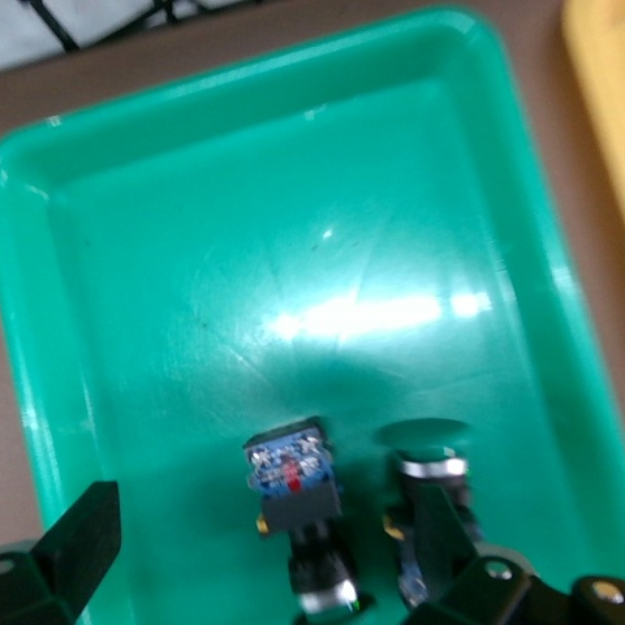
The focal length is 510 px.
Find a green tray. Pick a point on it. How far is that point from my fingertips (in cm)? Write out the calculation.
Where the fingertips would meet: at (272, 498), depth ≈ 16.4 cm
Green tray: at (254, 246), depth ≈ 25.0 cm
Forward = object depth - fingertip depth = 25.0 - 16.4 = 8.6 cm
Right of the fingertips ≈ -1.4 cm
Down from the fingertips ≈ -9.3 cm
Straight-line distance = √(forward² + right² + down²) = √(8.6² + (-1.4)² + (-9.3)²) = 12.7 cm
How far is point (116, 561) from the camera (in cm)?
24.0
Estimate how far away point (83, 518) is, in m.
0.13
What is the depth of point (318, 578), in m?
0.21
